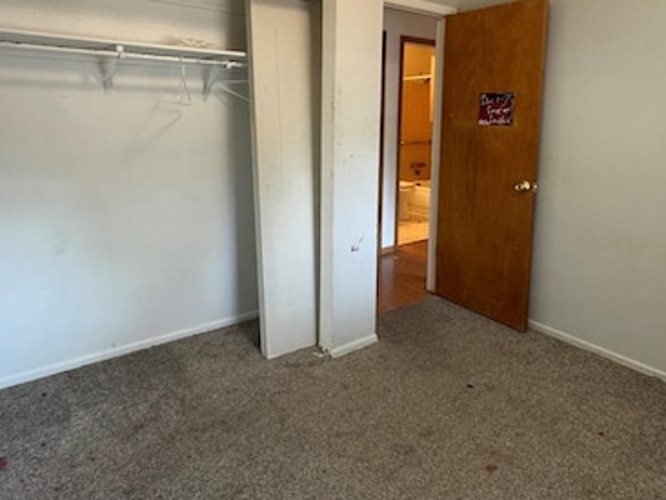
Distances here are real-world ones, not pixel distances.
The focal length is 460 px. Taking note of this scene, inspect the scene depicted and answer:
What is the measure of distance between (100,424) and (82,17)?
6.14 feet

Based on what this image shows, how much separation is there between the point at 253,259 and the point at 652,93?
246 cm

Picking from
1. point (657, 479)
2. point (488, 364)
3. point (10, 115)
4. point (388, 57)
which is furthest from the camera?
point (388, 57)

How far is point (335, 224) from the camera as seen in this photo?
2.55 metres

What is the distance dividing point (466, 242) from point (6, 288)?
262 cm

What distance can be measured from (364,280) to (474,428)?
0.97m

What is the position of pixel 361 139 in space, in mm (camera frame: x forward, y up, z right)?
(2467, 624, 163)

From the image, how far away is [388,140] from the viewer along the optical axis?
4.42 m

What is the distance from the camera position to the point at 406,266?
14.1 feet

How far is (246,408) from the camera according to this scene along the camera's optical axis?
229 centimetres

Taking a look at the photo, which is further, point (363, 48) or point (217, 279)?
point (217, 279)

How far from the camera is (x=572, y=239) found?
270 cm

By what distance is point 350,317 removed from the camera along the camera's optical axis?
2.76m

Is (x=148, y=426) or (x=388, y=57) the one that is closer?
(x=148, y=426)

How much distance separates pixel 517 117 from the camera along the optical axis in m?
2.66

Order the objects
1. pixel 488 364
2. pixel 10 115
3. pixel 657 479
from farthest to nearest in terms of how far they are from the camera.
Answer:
pixel 488 364
pixel 10 115
pixel 657 479

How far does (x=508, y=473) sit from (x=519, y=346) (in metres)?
1.07

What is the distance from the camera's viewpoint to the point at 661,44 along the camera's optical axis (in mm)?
2075

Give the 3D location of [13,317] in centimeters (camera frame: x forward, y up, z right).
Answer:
(242, -29, -152)

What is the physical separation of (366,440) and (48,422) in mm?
1375

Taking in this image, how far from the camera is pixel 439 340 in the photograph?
2.87m

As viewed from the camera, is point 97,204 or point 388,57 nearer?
point 97,204

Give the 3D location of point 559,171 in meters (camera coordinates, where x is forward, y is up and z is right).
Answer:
(2.68, 0.49, 1.39)
